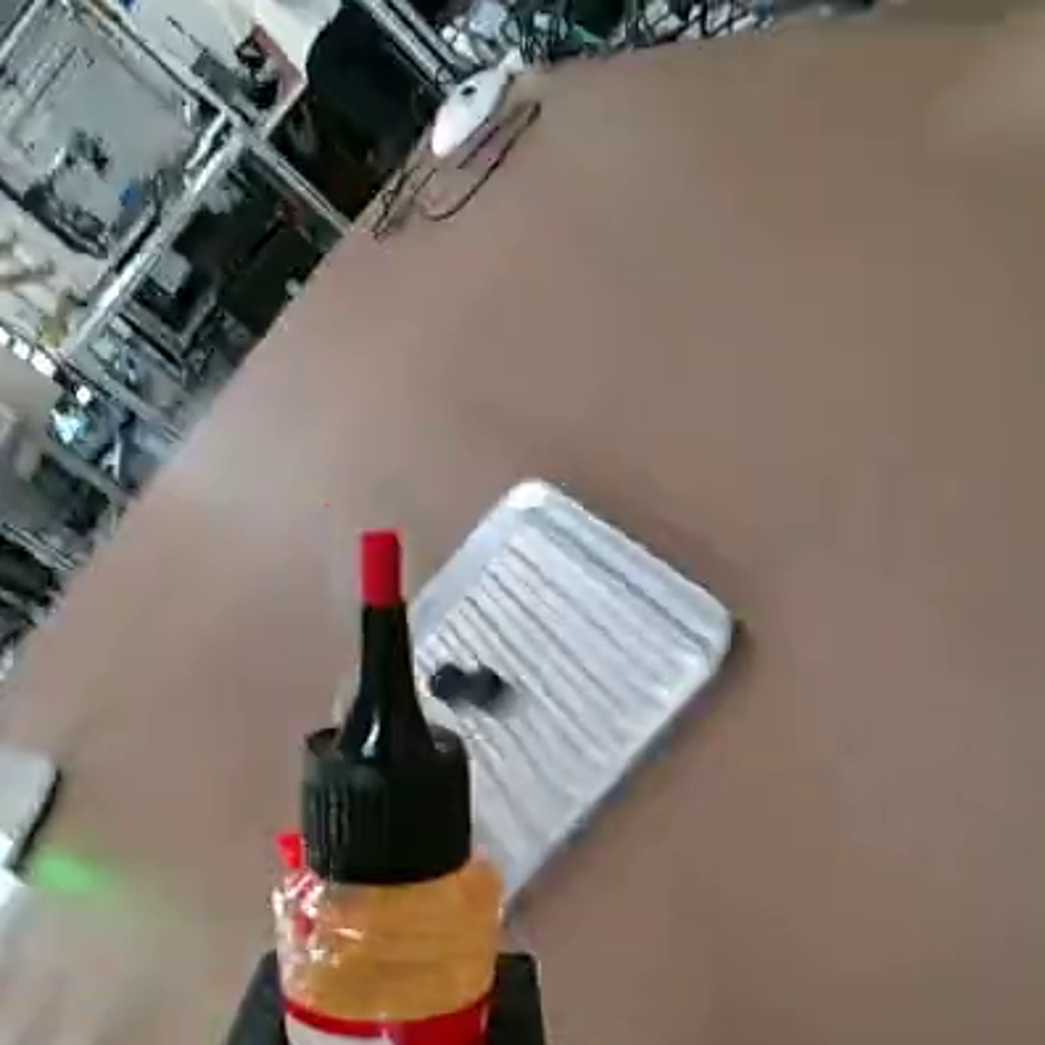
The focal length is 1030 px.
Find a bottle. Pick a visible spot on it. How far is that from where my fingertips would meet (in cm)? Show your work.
Where the fingertips would meet: pixel (404, 996), depth ≈ 15.6 cm
Bottle: pixel (389, 909), depth ≈ 12.4 cm
Ahead = object depth - fingertip depth = 12.4 - 15.6 = -3.2 cm
Right of the fingertips ≈ 0.0 cm
Down from the fingertips ≈ -2.2 cm
Straight-line distance = sqrt(ahead^2 + right^2 + down^2) = sqrt((-3.2)^2 + 0.0^2 + (-2.2)^2) = 3.9 cm
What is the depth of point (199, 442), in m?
1.47
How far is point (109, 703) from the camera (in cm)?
108.8
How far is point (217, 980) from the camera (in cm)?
60.5
